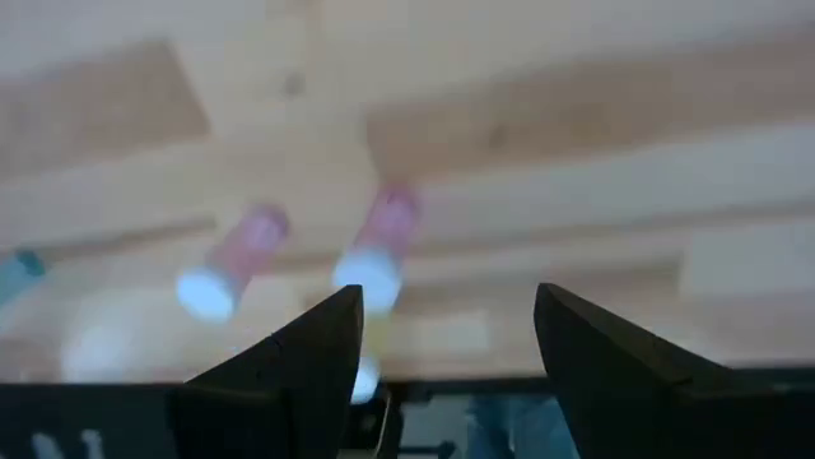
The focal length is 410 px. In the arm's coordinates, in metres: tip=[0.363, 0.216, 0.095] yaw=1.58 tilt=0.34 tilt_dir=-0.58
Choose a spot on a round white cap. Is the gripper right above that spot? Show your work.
Round white cap: at (205, 291)
Spot straight below the gripper: (476, 149)
Gap right in the image ≈ -0.104 m
Gap up in the image ≈ -0.044 m
Image right, in the arm's axes = (cos(yaw), sin(yaw)) = (cos(1.58), sin(1.58)) = (-0.009, 1.000)
Image up, in the arm's axes = (-sin(yaw), cos(yaw)) = (-1.000, -0.009)
Move = gap right * image right + gap up * image up = -0.104 * (-0.009, 1.000) + (-0.044) * (-1.000, -0.009) = (0.045, -0.104) m
Goal = tip + move = (0.363, 0.216) + (0.045, -0.104) = (0.408, 0.112) m
Distance to move = sqrt(0.045^2 + (-0.104)^2) = 0.113 m
Lined up (within 0.02 m)? 0.113 >= 0.02, so no
